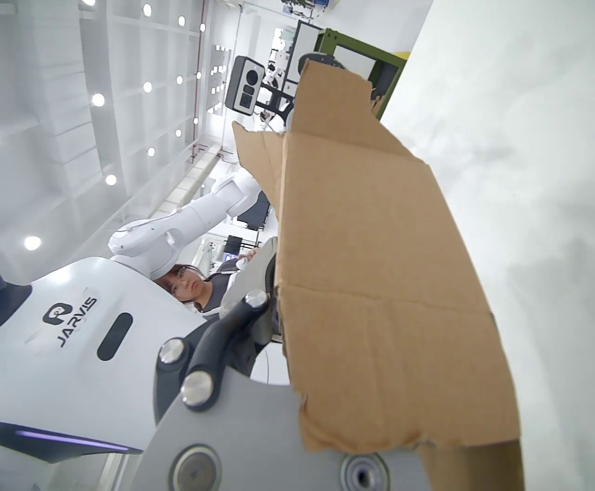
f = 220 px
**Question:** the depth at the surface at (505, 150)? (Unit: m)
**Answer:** Looks like 0.252 m.

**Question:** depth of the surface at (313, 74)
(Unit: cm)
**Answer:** Depth: 9.1 cm.

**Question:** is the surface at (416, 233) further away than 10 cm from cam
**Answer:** No.

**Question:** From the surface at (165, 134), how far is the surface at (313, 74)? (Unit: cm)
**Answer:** About 708.0 cm, straight-line.

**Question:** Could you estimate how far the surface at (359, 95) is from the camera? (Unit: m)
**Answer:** About 0.092 m.

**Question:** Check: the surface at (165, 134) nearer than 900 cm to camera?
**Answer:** Yes.

